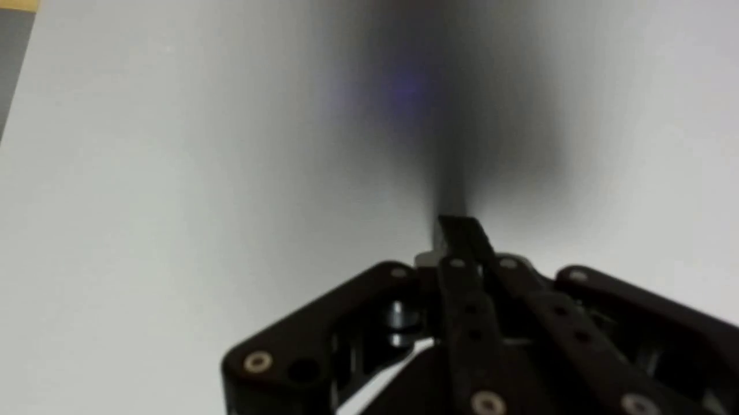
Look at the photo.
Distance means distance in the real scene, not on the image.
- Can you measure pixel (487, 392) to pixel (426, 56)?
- Somewhere around 145mm.
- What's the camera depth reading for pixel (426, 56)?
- Looks like 180mm.
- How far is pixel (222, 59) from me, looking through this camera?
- Maybe 185mm.
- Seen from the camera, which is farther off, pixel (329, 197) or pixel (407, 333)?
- Pixel (329, 197) is further.
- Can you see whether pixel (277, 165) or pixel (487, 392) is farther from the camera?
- That's pixel (277, 165).
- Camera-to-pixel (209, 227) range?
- About 204mm from the camera.
